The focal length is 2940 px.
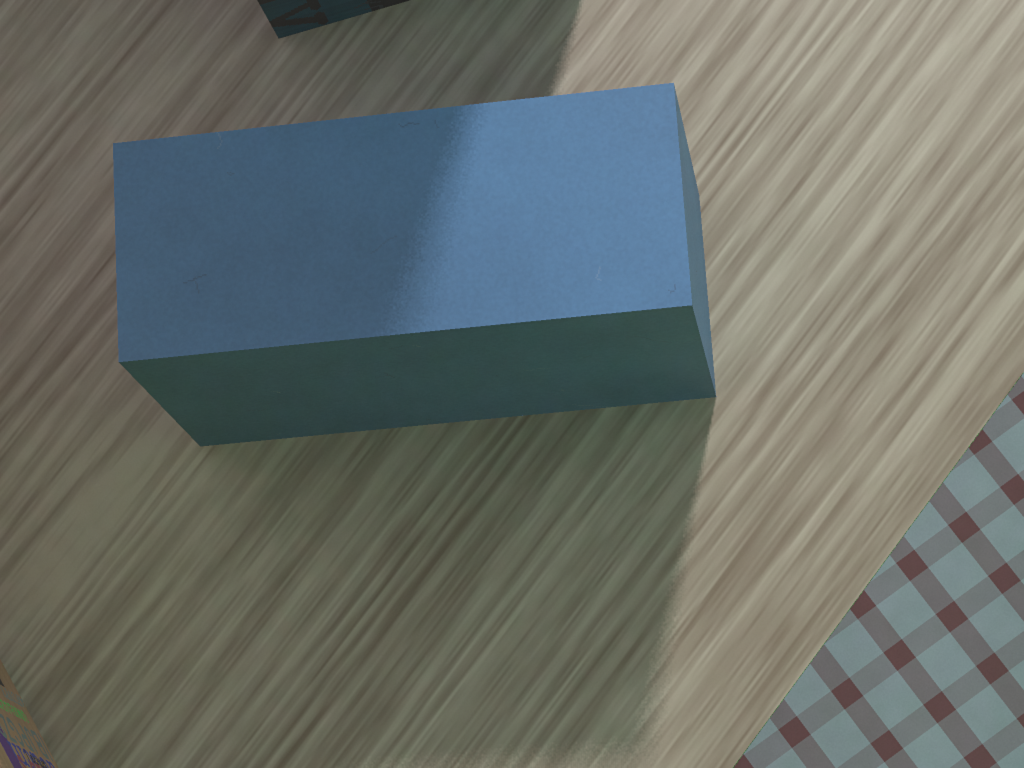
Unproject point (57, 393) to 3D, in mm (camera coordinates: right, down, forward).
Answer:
(-82, 2, 533)

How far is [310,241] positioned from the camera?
18.69 inches

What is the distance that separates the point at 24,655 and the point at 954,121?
7.50 inches

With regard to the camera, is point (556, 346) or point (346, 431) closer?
point (556, 346)

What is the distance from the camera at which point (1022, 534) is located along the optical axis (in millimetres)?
1278

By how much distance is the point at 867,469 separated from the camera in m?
0.510

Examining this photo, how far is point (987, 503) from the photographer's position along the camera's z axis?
4.211 ft

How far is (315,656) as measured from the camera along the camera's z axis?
1.686ft

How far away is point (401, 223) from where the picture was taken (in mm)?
473

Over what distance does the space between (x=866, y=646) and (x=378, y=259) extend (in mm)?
832

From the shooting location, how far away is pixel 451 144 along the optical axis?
47.6cm

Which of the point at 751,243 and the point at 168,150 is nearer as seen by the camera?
the point at 168,150

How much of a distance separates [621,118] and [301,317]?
2.38 inches

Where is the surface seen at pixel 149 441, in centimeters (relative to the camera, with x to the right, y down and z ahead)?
(-6.5, 1.0, 52.9)

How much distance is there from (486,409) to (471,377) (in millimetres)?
21

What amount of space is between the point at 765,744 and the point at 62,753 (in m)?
0.782

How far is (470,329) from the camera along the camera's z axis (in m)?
0.468

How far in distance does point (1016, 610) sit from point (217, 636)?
0.801 m

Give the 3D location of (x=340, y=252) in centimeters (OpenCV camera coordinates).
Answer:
(-2.8, -2.1, 47.4)

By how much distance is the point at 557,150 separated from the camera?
47.3 centimetres
